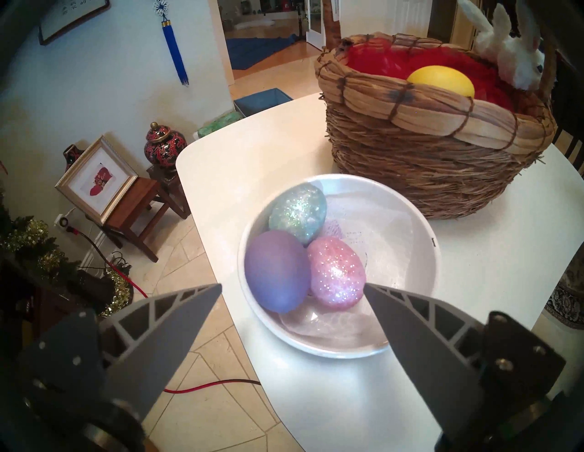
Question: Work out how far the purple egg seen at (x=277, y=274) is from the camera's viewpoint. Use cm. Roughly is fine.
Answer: I'd estimate 12 cm.

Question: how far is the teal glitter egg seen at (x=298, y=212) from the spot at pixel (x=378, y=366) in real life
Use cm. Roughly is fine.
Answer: They're about 13 cm apart.

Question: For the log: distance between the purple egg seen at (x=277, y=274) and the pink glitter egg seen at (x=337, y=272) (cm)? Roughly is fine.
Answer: It's about 4 cm.

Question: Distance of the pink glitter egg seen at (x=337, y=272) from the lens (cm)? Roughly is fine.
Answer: Approximately 14 cm.

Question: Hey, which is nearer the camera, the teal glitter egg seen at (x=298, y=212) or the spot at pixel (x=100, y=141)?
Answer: The nearer one is the teal glitter egg seen at (x=298, y=212).

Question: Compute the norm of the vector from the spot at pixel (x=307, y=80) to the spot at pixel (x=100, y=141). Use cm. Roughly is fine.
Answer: roughly 218 cm

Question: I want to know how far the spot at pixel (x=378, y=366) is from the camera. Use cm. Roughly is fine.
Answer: 15 cm from the camera.

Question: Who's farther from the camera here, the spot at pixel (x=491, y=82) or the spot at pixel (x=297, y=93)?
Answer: The spot at pixel (x=297, y=93), I'd say.

